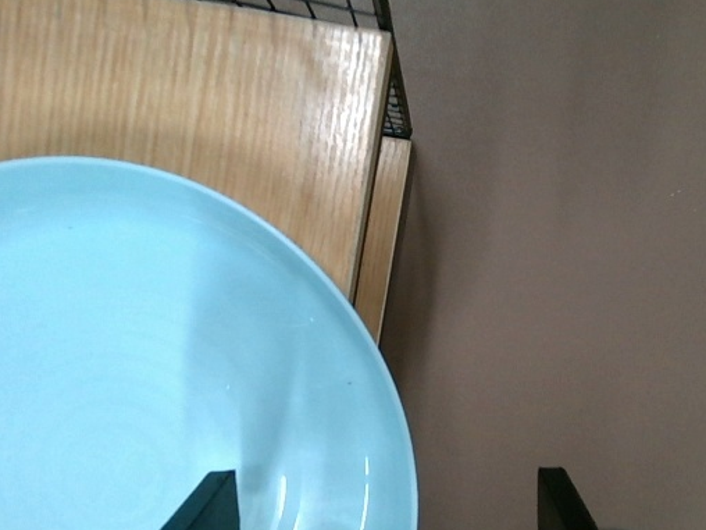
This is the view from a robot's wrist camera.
sideways and up-down end effector shift to the plate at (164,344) ... 2.4 inches to the left; 1.8 inches up
depth of the plate ... 5.8 inches
